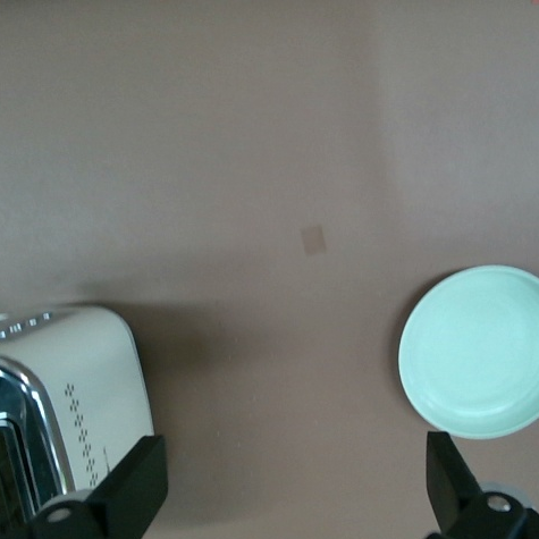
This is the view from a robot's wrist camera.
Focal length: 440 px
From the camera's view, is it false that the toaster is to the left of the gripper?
no
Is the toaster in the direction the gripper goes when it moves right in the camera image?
no
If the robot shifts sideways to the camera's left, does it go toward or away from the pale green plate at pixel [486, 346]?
away from
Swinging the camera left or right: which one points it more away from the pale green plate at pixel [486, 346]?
left
